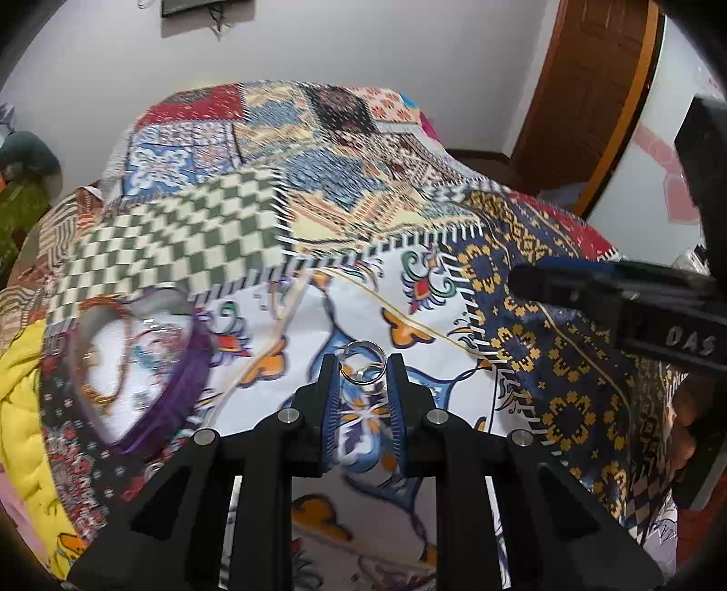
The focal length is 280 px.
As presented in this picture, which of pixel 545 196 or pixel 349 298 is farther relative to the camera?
pixel 545 196

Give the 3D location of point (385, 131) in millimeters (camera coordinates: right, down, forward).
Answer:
(47, -365, 555)

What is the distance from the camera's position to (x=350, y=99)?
0.55 metres

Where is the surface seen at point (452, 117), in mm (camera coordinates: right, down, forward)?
(580, -1160, 1517)

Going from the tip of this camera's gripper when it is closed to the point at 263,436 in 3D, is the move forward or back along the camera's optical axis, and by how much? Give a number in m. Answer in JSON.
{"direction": "back", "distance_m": 0.063}

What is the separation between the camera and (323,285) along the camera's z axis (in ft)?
0.55

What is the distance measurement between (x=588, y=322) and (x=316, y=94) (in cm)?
66.1

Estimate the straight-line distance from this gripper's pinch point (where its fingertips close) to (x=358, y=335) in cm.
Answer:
4.0

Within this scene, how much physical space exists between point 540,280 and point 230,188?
0.23m

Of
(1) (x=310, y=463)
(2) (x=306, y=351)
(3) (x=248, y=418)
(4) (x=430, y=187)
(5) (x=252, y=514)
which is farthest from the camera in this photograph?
(4) (x=430, y=187)

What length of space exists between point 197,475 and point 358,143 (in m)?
0.57

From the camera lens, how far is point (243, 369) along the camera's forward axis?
0.483 feet

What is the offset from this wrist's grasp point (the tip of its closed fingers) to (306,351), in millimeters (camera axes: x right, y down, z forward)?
(-34, 0, 29)

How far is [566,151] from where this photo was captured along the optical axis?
51.55 inches

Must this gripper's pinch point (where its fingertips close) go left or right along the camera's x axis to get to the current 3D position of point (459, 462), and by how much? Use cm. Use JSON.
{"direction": "right", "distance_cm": 2.4}

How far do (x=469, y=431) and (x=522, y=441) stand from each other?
0.02m

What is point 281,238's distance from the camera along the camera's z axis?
17.8 centimetres

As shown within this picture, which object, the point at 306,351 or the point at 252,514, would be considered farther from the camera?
the point at 306,351

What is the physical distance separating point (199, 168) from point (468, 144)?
195.2cm

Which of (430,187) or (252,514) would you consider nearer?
(252,514)

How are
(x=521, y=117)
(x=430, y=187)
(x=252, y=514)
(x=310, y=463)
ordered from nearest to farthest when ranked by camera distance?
1. (x=252, y=514)
2. (x=310, y=463)
3. (x=430, y=187)
4. (x=521, y=117)

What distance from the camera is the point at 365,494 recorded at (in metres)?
0.11

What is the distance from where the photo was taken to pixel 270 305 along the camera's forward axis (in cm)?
16.6

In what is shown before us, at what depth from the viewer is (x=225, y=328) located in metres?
0.16

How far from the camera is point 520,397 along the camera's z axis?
0.522 ft

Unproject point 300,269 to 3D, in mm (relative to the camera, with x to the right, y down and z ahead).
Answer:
(-41, -15, 172)

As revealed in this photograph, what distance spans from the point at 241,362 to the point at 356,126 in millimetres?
553
